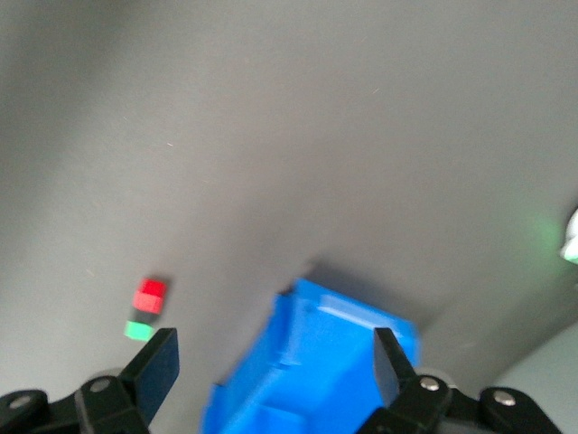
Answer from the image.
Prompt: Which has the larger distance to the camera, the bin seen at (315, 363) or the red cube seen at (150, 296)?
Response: the bin

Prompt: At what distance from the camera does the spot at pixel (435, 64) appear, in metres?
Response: 0.472 m

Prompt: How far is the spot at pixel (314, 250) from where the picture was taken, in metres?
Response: 0.587 m

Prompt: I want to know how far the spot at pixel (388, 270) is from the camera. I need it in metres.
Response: 0.626 m

